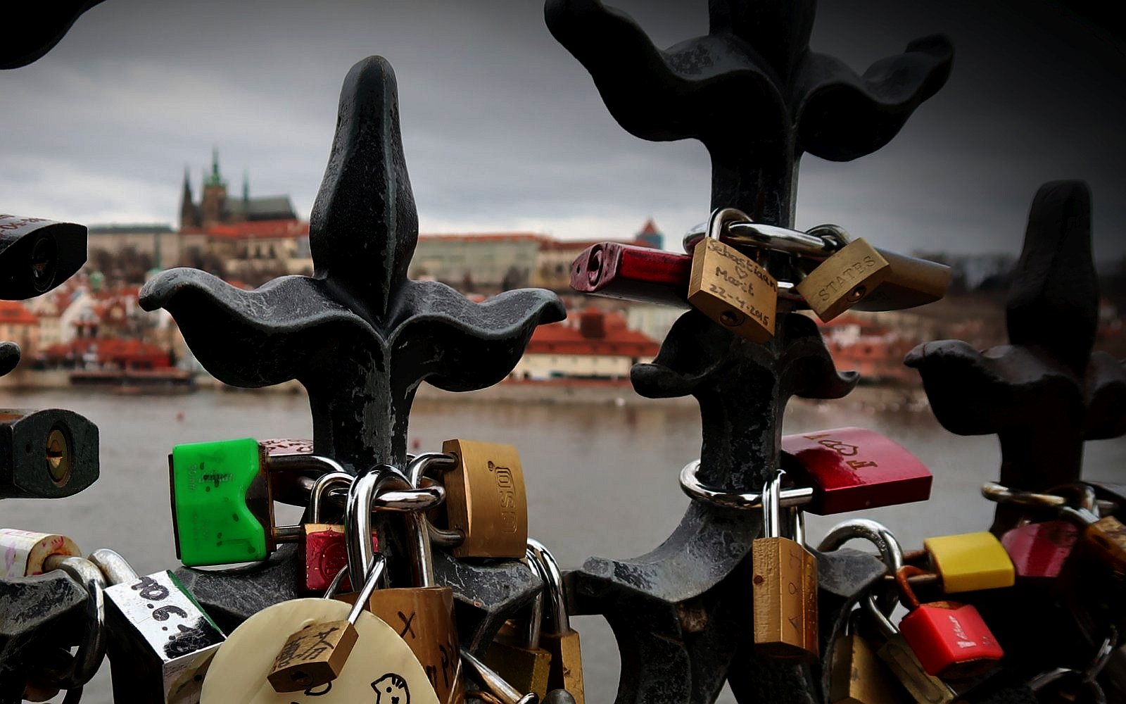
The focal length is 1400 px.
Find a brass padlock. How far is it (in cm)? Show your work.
Position in the image: (782, 587)
Edge pixels: (769, 479), (792, 657)
Size in the image = √((792 - 769)² + (657 - 479)²) = 179 px
Physical size ≈ 6.0 cm
Distance = focal length × physical size / size in the image = 1400 × 6.0 / 179 = 46.9 cm
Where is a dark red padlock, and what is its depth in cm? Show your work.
Position in the image: (854, 470)
Edge pixels: (784, 457), (930, 484)
Size in the image = √((930 - 784)² + (484 - 457)²) = 148 px
Physical size ≈ 5.5 cm
Distance = focal length × physical size / size in the image = 1400 × 5.5 / 148 = 52.0 cm
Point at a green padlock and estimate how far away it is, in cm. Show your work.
Position in the image: (232, 497)
Edge pixels: (176, 542), (307, 443)
Size in the image = √((307 - 176)² + (542 - 443)²) = 164 px
Physical size ≈ 4.9 cm
Distance = focal length × physical size / size in the image = 1400 × 4.9 / 164 = 41.8 cm
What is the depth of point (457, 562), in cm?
45.3
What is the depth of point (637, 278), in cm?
46.7
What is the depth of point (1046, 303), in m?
0.581
